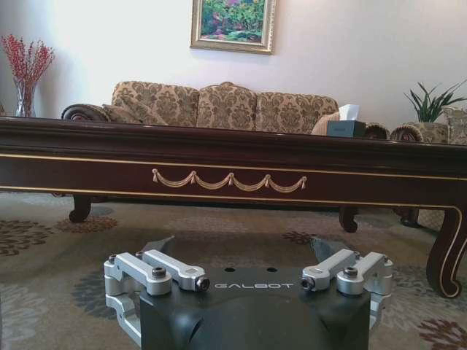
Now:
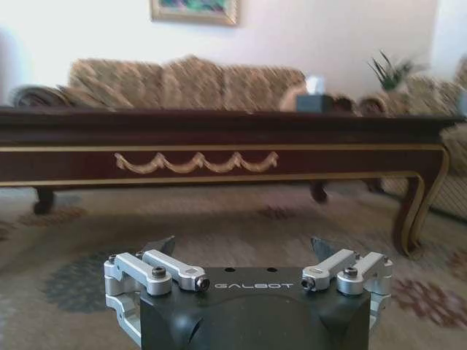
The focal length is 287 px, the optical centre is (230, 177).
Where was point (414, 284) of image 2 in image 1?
[451, 325]
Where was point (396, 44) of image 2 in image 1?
[435, 75]
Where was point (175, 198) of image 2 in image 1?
[202, 216]
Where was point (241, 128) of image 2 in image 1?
[272, 150]
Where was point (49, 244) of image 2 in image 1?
[82, 251]
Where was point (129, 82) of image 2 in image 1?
[166, 103]
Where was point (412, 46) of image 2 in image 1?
[452, 76]
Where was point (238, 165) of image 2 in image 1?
[267, 185]
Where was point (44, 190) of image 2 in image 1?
[81, 200]
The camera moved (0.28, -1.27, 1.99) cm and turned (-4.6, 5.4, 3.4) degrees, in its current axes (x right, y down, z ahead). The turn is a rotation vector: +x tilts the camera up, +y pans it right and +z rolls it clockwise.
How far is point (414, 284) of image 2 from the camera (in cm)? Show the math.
Match in image 1: (451, 325)
Lens distortion: small
Corrected for the turn = (451, 325) rotated by (4.6, -5.4, -3.4) degrees = (411, 278)
Parallax in y = 278 - 284 = -6 px, too small to triangulate
Estimated depth ≈ 86.5 cm
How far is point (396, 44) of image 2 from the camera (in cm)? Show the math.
Match in image 1: (435, 75)
Lens distortion: small
Corrected for the turn = (435, 75) rotated by (4.6, -5.4, -3.4) degrees = (396, 44)
Parallax in x = 396 - 396 = 0 px, too small to triangulate
Estimated depth ≈ 301.0 cm
